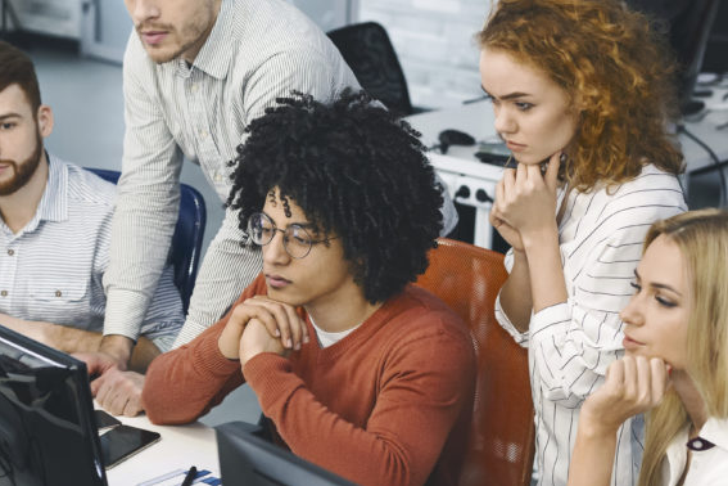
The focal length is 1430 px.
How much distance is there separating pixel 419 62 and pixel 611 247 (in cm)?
483

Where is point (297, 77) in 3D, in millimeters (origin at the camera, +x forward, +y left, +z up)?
(2418, 113, 280)

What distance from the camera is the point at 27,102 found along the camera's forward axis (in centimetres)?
262

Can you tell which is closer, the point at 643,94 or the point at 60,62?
the point at 643,94

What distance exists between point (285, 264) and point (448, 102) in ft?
15.7

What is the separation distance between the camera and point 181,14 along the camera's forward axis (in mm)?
2396

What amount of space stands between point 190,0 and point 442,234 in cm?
58

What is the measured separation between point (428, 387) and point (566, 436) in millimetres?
281

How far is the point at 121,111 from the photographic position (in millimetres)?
6849

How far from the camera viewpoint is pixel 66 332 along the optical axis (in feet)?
8.49

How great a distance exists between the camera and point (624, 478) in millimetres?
2105

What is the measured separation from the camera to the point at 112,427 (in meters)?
2.26

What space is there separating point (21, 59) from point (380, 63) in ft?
5.96

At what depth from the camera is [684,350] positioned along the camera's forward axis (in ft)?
5.75

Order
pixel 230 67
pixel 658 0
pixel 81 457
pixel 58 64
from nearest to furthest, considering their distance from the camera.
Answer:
pixel 81 457, pixel 230 67, pixel 658 0, pixel 58 64

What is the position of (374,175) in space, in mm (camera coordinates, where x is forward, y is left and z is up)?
(2038, -14, 96)

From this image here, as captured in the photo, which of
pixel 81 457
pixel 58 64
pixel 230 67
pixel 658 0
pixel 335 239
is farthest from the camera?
pixel 58 64

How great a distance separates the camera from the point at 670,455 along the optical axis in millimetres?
1842

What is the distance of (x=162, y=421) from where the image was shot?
225cm

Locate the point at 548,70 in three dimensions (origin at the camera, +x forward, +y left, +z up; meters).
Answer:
(2.08, -0.27, 0.25)

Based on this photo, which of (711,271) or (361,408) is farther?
(361,408)

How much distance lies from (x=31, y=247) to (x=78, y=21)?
569 centimetres

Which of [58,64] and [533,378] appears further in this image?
[58,64]
